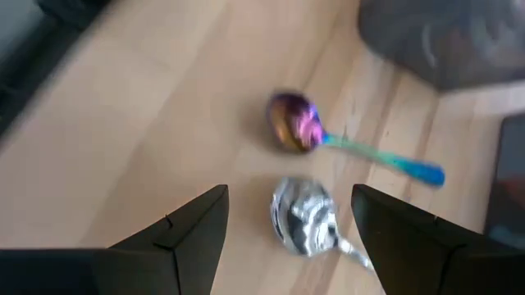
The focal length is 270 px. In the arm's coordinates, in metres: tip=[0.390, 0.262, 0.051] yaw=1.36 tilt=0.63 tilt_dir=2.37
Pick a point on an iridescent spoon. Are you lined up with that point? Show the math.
Iridescent spoon: at (296, 130)
Spot straight below the gripper: (251, 194)
Offset right in the image ≈ 0.018 m
Offset up in the image ≈ 0.036 m
Image right, in the arm's axes = (cos(yaw), sin(yaw)) = (cos(1.36), sin(1.36)) = (0.209, 0.978)
Image up, in the arm's axes = (-sin(yaw), cos(yaw)) = (-0.978, 0.209)
Move = offset right × image right + offset up × image up = 0.018 × (0.209, 0.978) + 0.036 × (-0.978, 0.209) = (-0.031, 0.025) m
New position = tip + move = (0.390, 0.262) + (-0.031, 0.025) = (0.359, 0.287) m
Length of the move = √((-0.031)² + 0.025²) = 0.040 m
Lined up (within 0.02 m)? 0.040 ≥ 0.02, so no
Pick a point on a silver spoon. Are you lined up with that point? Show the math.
Silver spoon: at (303, 217)
Spot straight below the gripper: (251, 194)
Offset right in the image ≈ 0.023 m
Offset up in the image ≈ -0.012 m
Image right, in the arm's axes = (cos(yaw), sin(yaw)) = (cos(1.36), sin(1.36)) = (0.209, 0.978)
Image up, in the arm's axes = (-sin(yaw), cos(yaw)) = (-0.978, 0.209)
Move = offset right × image right + offset up × image up = 0.023 × (0.209, 0.978) + (-0.012) × (-0.978, 0.209) = (0.017, 0.020) m
New position = tip + move = (0.390, 0.262) + (0.017, 0.020) = (0.407, 0.282) m
Length of the move = √(0.017² + 0.020²) = 0.026 m
Lined up (within 0.02 m)? 0.026 ≥ 0.02, so no
